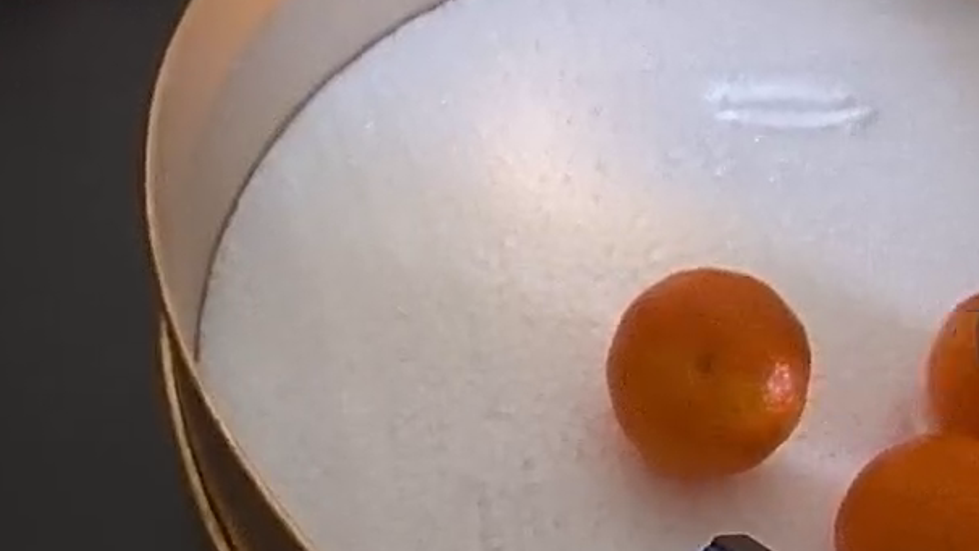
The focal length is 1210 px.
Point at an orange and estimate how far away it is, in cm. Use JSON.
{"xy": [710, 364], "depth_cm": 23.4}
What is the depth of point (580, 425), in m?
0.27
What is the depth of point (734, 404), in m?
0.23
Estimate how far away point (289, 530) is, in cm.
17.0
